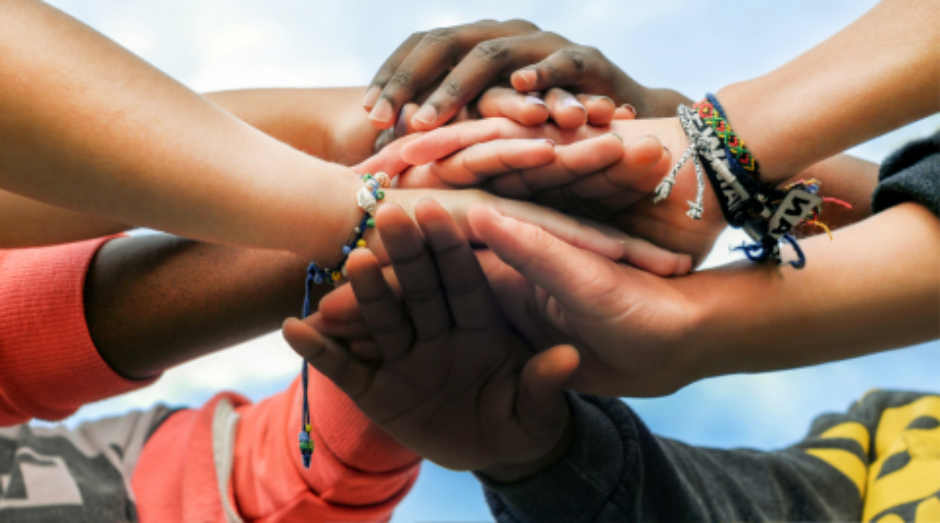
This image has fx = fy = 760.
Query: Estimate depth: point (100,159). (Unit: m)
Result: 0.306 m
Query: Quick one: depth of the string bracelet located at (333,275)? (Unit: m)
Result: 0.394 m
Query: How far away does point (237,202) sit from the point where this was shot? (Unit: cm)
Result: 33.6 cm
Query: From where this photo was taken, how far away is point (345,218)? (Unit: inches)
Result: 14.5 in
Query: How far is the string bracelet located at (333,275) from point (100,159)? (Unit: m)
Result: 0.127 m
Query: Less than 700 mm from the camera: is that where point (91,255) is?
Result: yep
